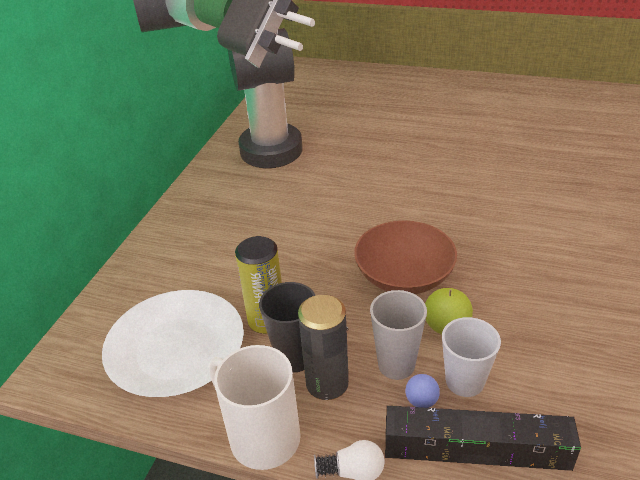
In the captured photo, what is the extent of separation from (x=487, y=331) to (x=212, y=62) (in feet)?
3.288

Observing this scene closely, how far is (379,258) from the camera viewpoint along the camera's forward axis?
955 mm

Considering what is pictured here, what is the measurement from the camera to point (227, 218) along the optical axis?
3.499 ft

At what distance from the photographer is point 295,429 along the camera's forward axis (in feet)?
2.312

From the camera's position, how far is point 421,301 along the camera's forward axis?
2.476ft

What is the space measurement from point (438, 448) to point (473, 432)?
0.137 feet

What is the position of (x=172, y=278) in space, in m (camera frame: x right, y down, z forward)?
(-0.222, 0.058, 0.959)

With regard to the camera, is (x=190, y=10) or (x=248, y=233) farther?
(x=248, y=233)

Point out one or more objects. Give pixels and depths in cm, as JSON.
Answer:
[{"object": "plate", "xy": [170, 342], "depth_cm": 85.5}, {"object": "cup", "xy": [397, 342], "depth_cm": 73.7}]

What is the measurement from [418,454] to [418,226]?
367mm

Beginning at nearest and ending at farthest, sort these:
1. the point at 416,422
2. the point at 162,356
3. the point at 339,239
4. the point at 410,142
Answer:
the point at 416,422, the point at 162,356, the point at 339,239, the point at 410,142

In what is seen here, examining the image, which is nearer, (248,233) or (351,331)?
(351,331)

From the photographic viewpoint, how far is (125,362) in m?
0.825

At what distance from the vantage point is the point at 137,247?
3.348ft

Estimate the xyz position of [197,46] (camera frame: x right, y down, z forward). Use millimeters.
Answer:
(-270, -426, 1405)

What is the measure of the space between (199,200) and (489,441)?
0.651 m

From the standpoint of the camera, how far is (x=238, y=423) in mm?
658

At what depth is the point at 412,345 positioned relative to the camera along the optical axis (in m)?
0.748
